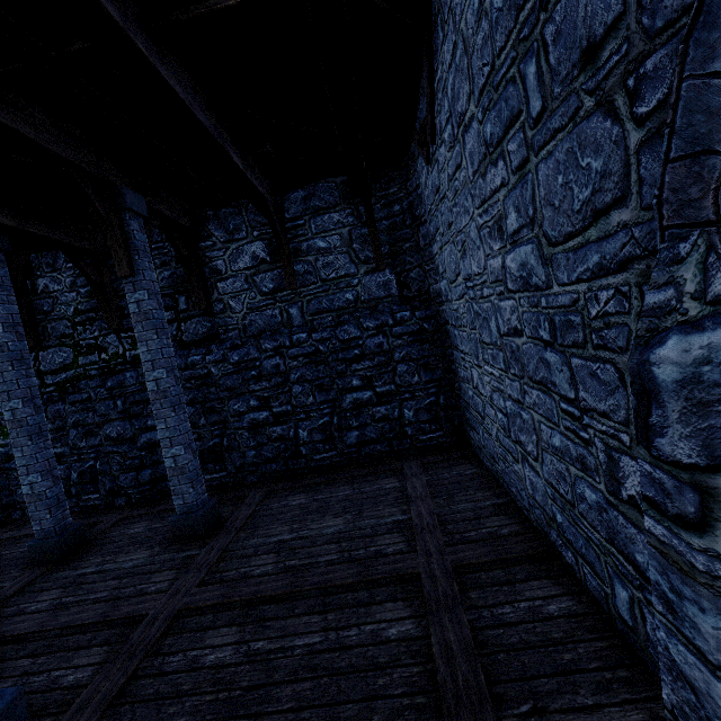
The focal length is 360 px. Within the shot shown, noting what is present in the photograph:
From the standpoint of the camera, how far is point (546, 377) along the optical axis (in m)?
3.03

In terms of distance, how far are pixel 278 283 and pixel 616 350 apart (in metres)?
6.81

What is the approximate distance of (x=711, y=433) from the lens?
51.6 inches

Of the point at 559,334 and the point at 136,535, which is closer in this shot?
the point at 559,334

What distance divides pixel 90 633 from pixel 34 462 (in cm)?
330

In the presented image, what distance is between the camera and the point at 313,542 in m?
4.77

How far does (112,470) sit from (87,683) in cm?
559

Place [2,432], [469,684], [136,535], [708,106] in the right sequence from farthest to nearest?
[2,432] > [136,535] > [469,684] > [708,106]

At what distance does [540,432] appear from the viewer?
3.42 meters

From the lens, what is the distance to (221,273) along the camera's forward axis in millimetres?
7883

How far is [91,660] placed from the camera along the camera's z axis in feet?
11.4

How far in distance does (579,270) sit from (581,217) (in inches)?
12.4

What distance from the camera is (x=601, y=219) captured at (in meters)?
1.95

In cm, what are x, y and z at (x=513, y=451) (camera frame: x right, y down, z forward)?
(187, 111, 441)

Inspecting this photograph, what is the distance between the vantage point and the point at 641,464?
5.37 feet

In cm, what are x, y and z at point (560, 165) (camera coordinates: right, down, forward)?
(123, -120, 222)

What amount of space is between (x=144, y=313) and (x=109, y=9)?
11.8 ft

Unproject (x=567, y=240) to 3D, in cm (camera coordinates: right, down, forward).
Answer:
(132, -77, 231)

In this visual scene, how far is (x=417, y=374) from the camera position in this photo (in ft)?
24.1

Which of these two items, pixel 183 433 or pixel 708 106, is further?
pixel 183 433

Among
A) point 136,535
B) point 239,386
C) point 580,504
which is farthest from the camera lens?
point 239,386

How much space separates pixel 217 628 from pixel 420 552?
2.19 metres
